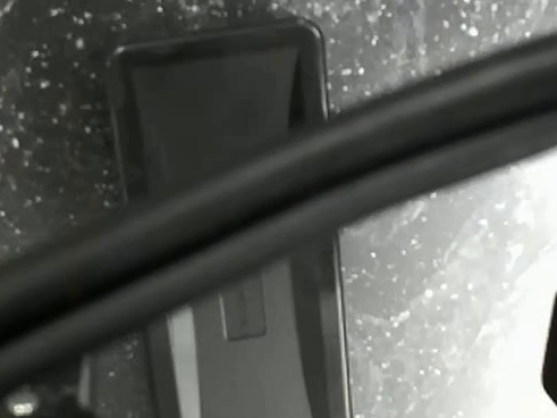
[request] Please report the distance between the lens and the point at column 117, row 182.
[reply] About 210 mm.
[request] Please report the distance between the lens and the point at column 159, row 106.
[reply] About 206 mm.
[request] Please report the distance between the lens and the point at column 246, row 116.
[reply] About 213 mm.
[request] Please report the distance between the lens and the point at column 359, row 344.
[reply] About 238 mm.
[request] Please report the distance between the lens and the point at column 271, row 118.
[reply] About 215 mm.
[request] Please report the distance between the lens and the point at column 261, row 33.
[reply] About 208 mm.
